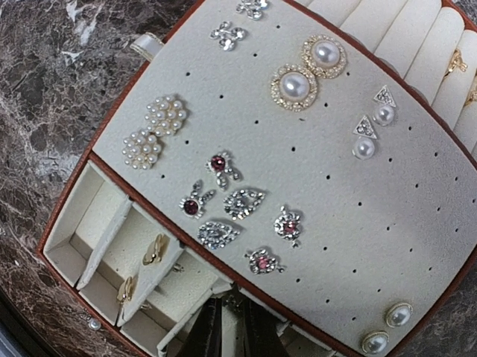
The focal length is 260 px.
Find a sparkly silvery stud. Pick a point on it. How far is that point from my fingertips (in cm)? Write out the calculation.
Where the fingertips would meet: at (232, 308), depth ~ 9.4 cm
Sparkly silvery stud: at (214, 234), depth ~ 8.1 cm
Ahead = object depth - fingertip depth = 8.1 - 9.4 = -1.3 cm
Right of the fingertips ~ -0.6 cm
Down from the fingertips ~ -3.4 cm
Total distance = sqrt(ahead**2 + right**2 + down**2) = sqrt((-1.3)**2 + (-0.6)**2 + (-3.4)**2) = 3.7 cm
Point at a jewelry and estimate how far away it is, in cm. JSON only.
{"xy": [227, 37], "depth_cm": 7.8}
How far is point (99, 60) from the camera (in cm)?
11.1
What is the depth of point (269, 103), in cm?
7.8
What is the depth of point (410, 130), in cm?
7.3
